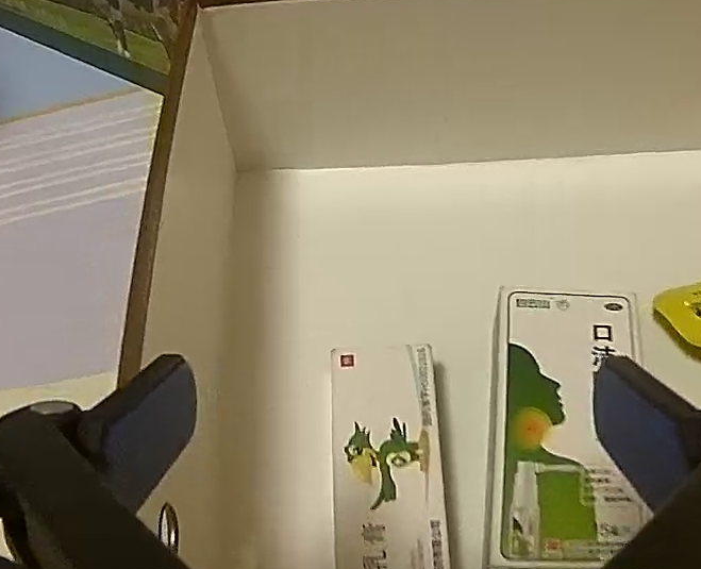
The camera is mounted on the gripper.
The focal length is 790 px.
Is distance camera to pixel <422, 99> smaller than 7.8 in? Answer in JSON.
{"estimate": false}

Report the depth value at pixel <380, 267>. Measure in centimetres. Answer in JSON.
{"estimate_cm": 35.5}

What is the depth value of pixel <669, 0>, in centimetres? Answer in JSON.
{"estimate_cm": 29.5}

